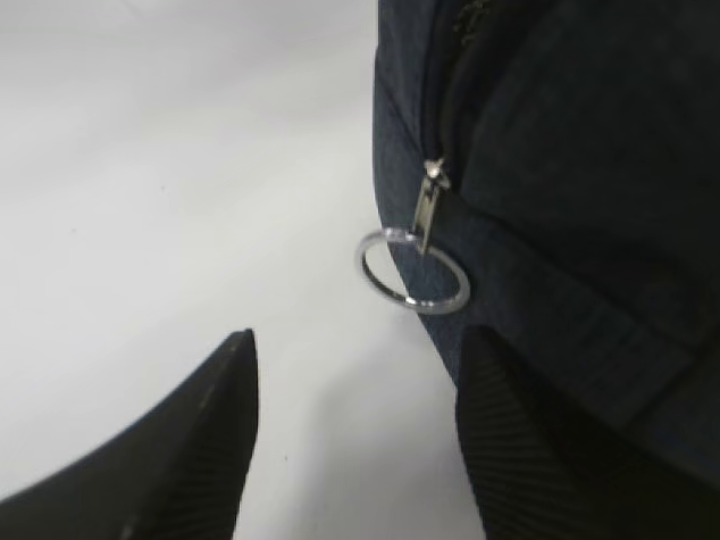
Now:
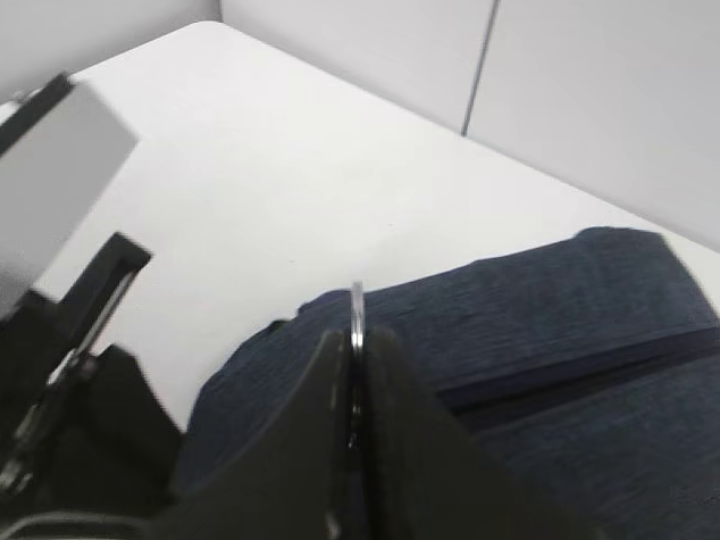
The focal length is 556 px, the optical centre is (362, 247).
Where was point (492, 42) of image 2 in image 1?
out of view
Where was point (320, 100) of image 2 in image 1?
out of view
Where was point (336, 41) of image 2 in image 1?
out of view
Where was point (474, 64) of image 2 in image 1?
out of view
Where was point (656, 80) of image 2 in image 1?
out of view
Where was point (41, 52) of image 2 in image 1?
out of view
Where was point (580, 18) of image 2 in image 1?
out of view
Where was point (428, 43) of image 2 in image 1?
out of view
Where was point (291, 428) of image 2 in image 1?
on the gripper
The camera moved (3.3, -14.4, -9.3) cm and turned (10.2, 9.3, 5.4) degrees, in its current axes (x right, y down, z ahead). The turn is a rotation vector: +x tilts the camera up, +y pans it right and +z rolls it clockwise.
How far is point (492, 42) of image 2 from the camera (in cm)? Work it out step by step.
Same point in image 1: out of view, so can't triangulate
Depth by eye ≈ 53.5 cm
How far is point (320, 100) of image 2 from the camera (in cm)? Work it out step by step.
Same point in image 1: out of view, so can't triangulate
Depth by eye ≈ 65.0 cm
